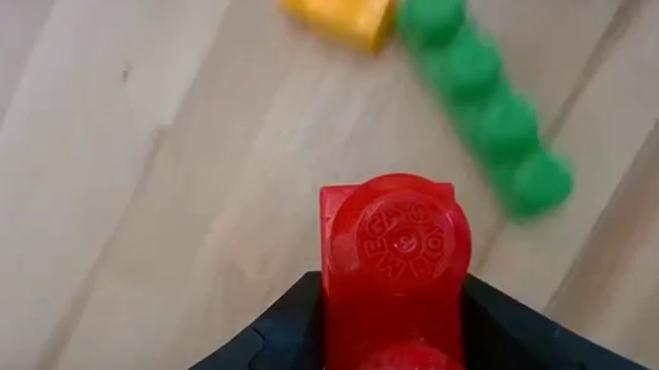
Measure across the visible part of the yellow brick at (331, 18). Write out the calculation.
True size ≈ 5.0 cm
Opposite edges: (295, 18), (394, 18)
Size in pixels = 394 − 295 = 99 px
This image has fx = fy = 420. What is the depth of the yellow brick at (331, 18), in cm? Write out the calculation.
Depth = focal length × true size ÷ size in pixels = 420 × 5.0 ÷ 99 = 21.2 cm
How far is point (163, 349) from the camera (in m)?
0.251
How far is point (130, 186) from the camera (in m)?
0.245
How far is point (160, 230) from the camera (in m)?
0.246
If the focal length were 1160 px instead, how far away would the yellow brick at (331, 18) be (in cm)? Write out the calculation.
Depth = focal length × true size ÷ size in pixels = 1160 × 5.0 ÷ 99 = 58.6 cm
